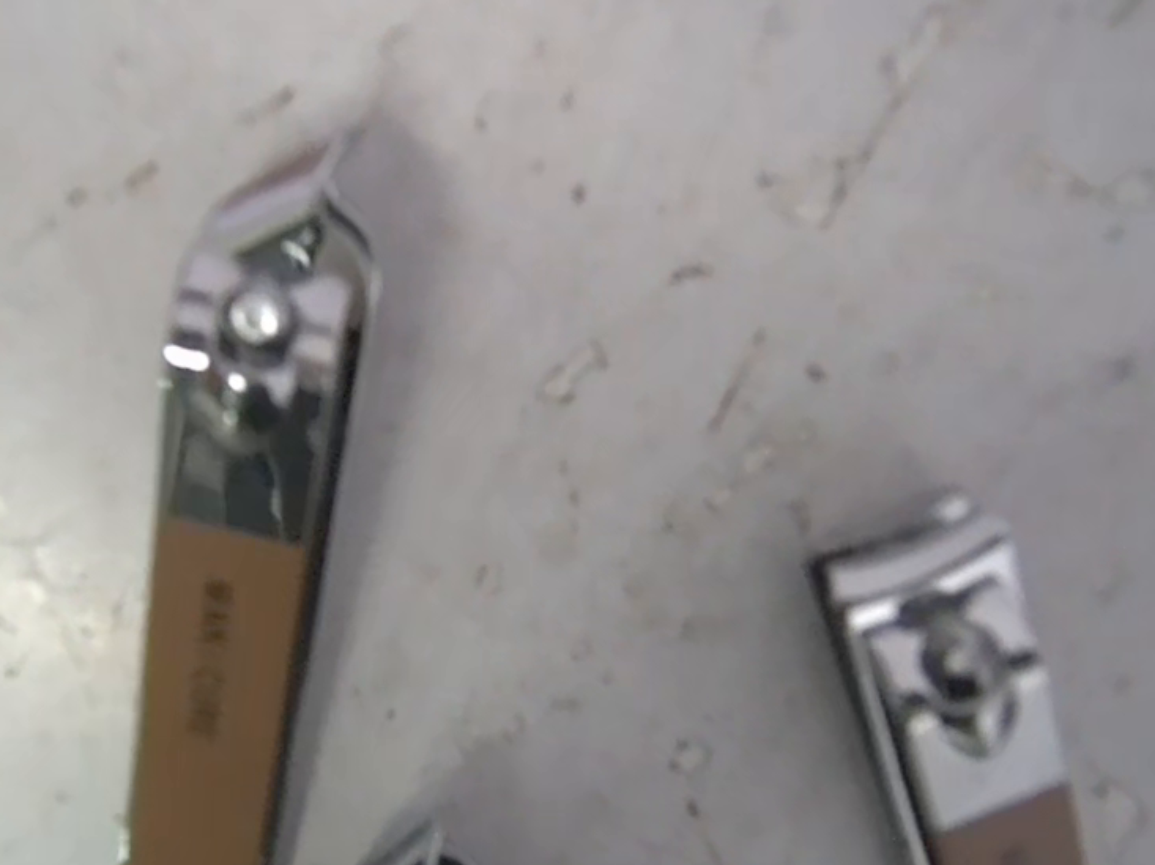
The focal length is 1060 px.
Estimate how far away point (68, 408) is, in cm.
7.7
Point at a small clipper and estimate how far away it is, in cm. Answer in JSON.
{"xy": [928, 612], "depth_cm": 7.4}
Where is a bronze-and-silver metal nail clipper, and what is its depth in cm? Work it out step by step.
Location: (278, 276)
Edge pixels: (158, 518), (324, 547)
Apparent size = √((324 − 158)² + (547 − 518)²) = 169 px
True size ≈ 1.1 cm
Distance = focal length × true size / apparent size = 1060 × 1.1 / 169 = 6.9 cm
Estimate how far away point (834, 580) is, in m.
0.075
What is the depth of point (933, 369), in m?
0.077
